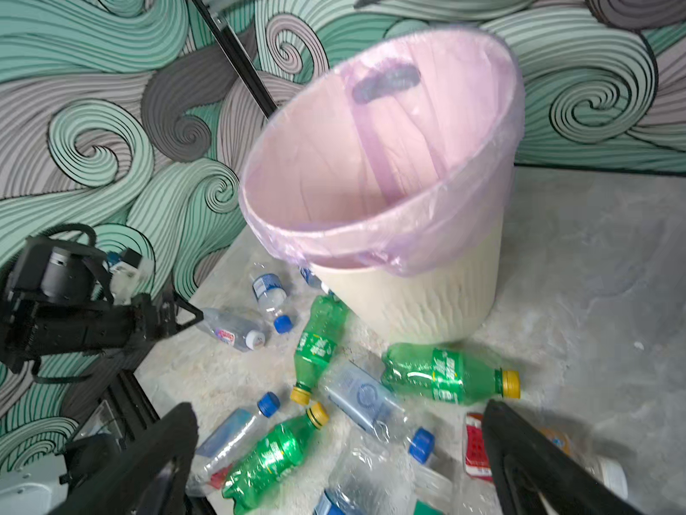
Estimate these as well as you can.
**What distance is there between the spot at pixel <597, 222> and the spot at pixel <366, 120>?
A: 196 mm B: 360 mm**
B

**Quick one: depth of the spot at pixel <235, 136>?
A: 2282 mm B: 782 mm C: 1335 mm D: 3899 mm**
B

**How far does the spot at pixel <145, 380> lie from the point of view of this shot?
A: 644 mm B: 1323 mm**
A

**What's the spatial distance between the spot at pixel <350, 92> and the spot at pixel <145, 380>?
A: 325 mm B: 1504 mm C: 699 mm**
C

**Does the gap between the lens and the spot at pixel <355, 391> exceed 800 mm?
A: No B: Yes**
A

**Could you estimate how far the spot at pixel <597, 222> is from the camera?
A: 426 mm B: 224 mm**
A

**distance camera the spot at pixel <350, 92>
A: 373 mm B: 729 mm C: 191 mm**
A

